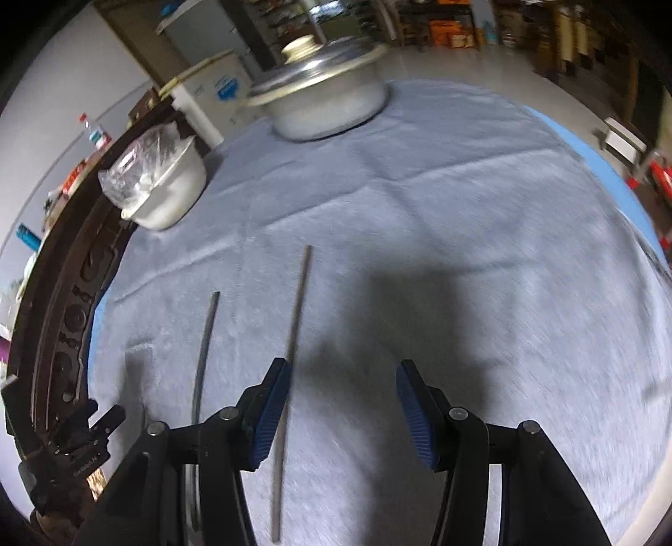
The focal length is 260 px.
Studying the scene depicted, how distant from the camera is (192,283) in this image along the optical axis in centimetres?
26.0

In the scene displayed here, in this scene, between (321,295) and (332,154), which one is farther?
(332,154)

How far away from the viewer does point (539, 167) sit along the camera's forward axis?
0.173 m

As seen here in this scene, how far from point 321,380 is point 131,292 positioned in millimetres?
373

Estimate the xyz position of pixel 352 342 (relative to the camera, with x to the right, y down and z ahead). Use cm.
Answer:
(0.8, 3.1, 16.9)

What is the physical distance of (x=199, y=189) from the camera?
35.5 centimetres

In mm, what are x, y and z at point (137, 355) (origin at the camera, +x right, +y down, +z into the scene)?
(-263, 77, 251)

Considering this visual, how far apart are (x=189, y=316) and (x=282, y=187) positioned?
178 millimetres

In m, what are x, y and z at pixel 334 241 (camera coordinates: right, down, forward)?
(-0.006, -0.045, 0.212)

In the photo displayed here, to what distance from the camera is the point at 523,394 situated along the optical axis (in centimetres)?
11.6

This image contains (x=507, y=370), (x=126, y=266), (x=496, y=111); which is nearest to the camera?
(x=507, y=370)

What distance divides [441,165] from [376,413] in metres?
0.220

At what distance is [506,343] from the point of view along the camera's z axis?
0.435 ft

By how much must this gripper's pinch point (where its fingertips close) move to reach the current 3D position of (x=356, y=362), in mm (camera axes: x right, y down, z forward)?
(9, 6, 33)

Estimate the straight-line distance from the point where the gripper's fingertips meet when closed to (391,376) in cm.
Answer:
3.9

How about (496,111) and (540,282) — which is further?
(496,111)

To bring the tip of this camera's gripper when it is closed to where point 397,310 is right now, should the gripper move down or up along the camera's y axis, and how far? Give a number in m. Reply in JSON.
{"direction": "up", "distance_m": 0.027}

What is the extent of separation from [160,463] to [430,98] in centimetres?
44.9

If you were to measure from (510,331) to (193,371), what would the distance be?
10.17 inches

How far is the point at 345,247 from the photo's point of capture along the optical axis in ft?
0.672

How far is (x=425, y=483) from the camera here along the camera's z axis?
0.376ft

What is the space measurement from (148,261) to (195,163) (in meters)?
0.179

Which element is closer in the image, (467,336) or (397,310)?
(467,336)

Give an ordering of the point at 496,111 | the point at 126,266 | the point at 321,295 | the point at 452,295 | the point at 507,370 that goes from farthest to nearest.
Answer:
1. the point at 126,266
2. the point at 496,111
3. the point at 321,295
4. the point at 452,295
5. the point at 507,370

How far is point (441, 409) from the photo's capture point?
0.079 meters

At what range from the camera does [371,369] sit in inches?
6.19

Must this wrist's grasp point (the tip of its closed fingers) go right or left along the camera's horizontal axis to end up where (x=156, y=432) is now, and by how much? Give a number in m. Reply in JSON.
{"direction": "left", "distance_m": 0.060}
